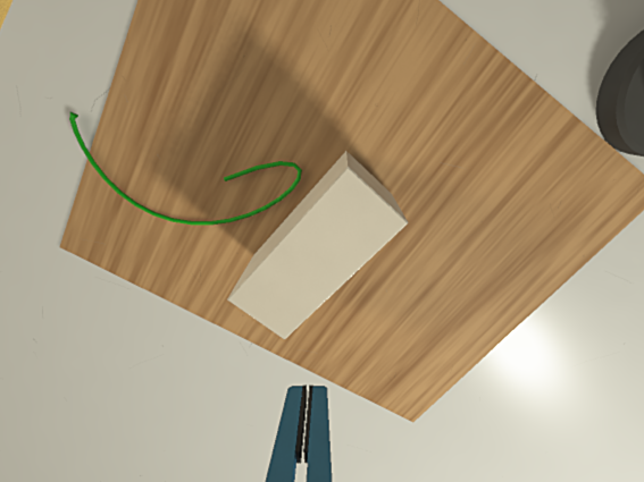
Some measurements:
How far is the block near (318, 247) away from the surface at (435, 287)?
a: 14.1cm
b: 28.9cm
a: 14.1cm
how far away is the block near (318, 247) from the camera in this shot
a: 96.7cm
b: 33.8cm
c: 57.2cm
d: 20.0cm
d: 20.0cm
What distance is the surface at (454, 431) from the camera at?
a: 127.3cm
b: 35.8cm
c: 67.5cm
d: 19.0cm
b: 35.8cm
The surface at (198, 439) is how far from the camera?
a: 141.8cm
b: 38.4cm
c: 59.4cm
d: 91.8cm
b: 38.4cm
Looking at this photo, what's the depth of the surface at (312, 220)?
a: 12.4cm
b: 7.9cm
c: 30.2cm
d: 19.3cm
d: 19.3cm
